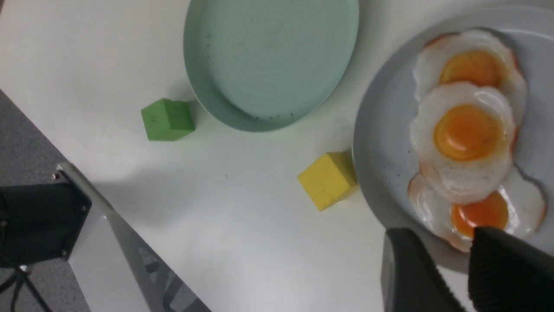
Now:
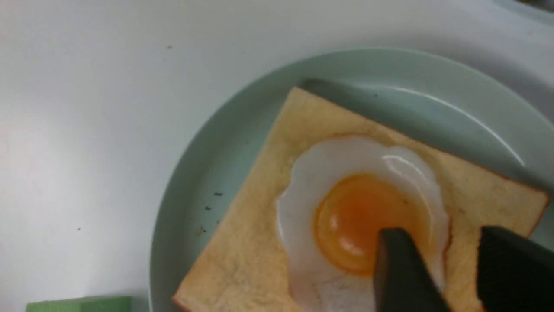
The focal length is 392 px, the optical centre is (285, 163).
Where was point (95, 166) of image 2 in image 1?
[149, 50]
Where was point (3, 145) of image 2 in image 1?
[100, 61]
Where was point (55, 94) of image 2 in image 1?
[117, 23]
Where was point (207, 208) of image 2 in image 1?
[206, 43]
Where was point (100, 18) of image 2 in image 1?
out of view
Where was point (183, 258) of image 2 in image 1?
[201, 69]
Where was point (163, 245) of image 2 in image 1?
[190, 64]
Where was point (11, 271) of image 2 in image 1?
[127, 120]
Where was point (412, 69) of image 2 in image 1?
out of view
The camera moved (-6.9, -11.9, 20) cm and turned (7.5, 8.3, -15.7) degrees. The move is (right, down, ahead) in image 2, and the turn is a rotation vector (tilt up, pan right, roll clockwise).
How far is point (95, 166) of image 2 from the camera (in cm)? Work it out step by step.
Same point in image 1: (149, 50)
Lens distortion: small
Without the rotation = (149, 50) rotated by (-7.5, -8.3, 15.7) degrees = (119, 58)
Disparity in y = 58 − 166 = -108 px
Pixels from centre = 58 − 163 = -105 px
Depth = (focal length × move down − pixels from centre × move ahead) ÷ disparity = (392 × (-11.9) − (-105) × 20) ÷ (-108) = (-4664.8 − (-2100)) ÷ (-108) = -2564.8 ÷ (-108) = 23.7 cm
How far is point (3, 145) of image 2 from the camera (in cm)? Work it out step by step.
Same point in image 1: (100, 61)
Lens distortion: small
Without the rotation = (100, 61) rotated by (-7.5, -8.3, 15.7) degrees = (64, 53)
Disparity in y = 53 − 145 = -92 px
Pixels from centre = 53 − 163 = -110 px
Depth = (focal length × move down − pixels from centre × move ahead) ÷ disparity = (392 × (-11.9) − (-110) × 20) ÷ (-92) = (-4664.8 − (-2200)) ÷ (-92) = -2464.8 ÷ (-92) = 26.8 cm
